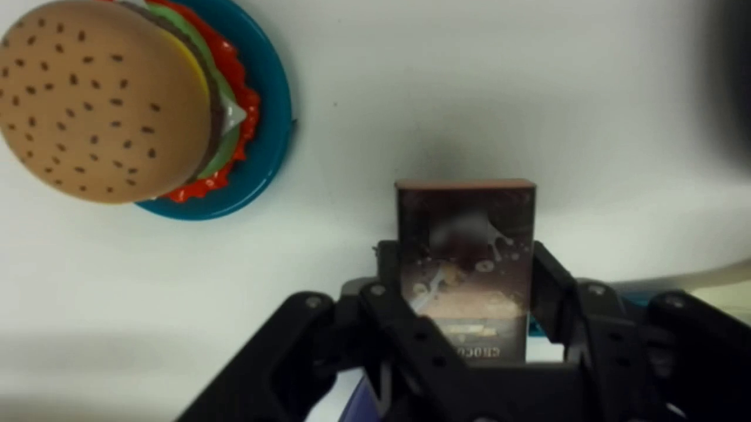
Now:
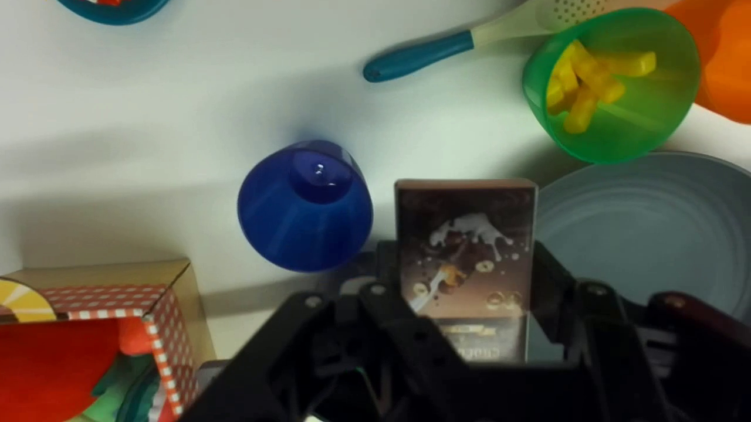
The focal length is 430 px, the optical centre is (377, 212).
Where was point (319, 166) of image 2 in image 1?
out of view
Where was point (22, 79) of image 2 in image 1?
[39, 259]
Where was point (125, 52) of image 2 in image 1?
[181, 246]
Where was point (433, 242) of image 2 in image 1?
moved
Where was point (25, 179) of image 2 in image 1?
[16, 376]
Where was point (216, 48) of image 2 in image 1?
[305, 259]
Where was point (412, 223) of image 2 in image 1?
moved
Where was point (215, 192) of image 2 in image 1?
out of view
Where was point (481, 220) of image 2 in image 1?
moved
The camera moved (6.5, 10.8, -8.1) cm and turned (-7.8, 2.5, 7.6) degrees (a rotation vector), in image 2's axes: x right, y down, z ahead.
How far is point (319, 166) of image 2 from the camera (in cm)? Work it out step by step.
Match in image 1: out of view, so can't triangulate
Estimated depth ≈ 31.3 cm
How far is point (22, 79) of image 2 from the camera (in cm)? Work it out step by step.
Match in image 1: (39, 259)
Lens distortion: small
With the camera's turn undone = (39, 259) rotated by (7.8, -2.5, -7.6) degrees = (18, 248)
Parallax in y = 248 − 79 = 169 px
Pixels from centre = 248 − 212 = 36 px
Depth = (focal length × move down − pixels from centre × move ahead) ÷ parallax = (430 × 10.8 − 36 × (-8.1)) ÷ 169 = (4644 − (-291.6)) ÷ 169 = 4935.6 ÷ 169 = 29.2 cm
